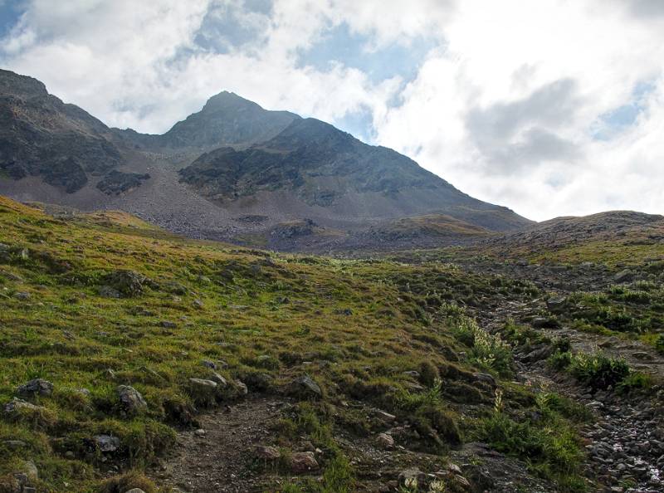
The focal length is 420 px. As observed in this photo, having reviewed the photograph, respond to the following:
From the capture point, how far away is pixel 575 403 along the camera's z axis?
1505 centimetres

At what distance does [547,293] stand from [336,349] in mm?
28180

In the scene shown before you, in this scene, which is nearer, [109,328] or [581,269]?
[109,328]

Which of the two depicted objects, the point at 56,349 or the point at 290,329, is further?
the point at 290,329

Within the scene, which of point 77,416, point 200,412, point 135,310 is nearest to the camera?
point 77,416

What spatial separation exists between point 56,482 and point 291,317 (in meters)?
16.9

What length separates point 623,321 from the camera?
24688 mm

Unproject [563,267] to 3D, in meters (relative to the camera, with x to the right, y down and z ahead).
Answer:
(31.42, 2.87, 56.94)

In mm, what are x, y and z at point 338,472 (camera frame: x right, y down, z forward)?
(143, 5186, 9641)

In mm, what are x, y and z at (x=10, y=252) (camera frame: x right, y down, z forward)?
(-17966, 348, 23484)

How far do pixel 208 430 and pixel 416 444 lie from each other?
18.3 ft

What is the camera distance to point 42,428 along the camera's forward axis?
29.0 ft

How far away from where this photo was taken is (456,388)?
51.4ft

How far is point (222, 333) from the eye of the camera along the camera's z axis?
735 inches

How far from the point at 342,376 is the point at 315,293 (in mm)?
18594

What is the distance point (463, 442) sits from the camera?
39.6 ft

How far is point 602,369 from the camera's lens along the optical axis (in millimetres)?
16734

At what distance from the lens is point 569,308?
97.3ft

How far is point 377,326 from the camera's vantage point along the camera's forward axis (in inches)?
942

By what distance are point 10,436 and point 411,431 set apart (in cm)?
944

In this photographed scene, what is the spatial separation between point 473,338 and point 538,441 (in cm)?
1311

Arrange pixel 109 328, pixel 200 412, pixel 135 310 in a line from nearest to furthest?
pixel 200 412
pixel 109 328
pixel 135 310

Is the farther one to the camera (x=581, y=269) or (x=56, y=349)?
(x=581, y=269)
